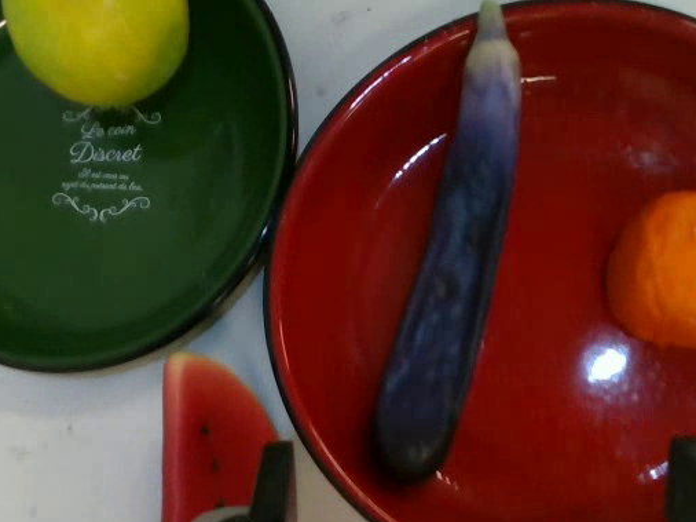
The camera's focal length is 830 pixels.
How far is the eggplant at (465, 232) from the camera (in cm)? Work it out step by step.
Actual size ≈ 18.6 cm
Endpoints: (401, 478), (513, 49)
Size in the image = sqrt((513 - 401)^2 + (478 - 49)^2) = 443 px
Depth = focal length * actual size / size in the image = 830 * 18.6 / 443 = 34.8 cm
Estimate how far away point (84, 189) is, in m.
0.433
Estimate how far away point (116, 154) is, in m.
0.432
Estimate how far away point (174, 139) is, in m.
0.426
